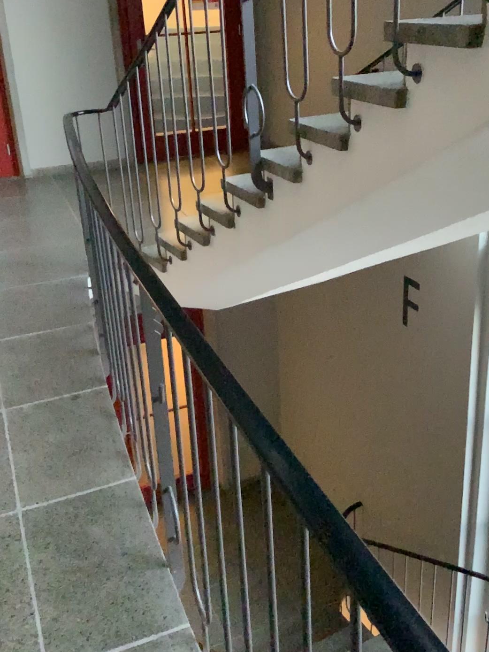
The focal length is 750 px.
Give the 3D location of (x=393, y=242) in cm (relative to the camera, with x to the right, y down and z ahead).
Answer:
(56, -31, 278)

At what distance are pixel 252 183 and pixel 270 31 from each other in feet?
2.14

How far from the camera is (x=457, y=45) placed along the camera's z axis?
1661 mm

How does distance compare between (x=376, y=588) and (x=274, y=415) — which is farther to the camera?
(x=274, y=415)

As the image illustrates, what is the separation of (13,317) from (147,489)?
1.79 meters

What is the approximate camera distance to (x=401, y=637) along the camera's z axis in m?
0.78

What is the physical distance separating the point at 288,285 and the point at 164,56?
117 cm

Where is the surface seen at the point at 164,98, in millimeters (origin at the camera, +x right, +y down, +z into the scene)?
(-349, -994, 3236)

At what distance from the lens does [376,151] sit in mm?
2105

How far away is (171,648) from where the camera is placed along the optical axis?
75.8 inches

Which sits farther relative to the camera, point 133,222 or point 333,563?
point 133,222

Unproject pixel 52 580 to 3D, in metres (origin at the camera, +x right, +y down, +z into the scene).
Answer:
(-0.54, 0.71, 2.16)

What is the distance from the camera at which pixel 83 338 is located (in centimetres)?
353

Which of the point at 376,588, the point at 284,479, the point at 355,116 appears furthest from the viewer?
the point at 355,116

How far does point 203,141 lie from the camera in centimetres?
313

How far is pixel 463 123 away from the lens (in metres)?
1.72

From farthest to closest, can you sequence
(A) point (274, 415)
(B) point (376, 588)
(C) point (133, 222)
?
1. (A) point (274, 415)
2. (C) point (133, 222)
3. (B) point (376, 588)

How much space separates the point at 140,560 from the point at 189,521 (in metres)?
0.34

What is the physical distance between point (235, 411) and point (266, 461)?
0.51 ft

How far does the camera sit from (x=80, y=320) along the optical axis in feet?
12.2

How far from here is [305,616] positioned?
3.67ft

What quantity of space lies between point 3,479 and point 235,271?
1.37 metres
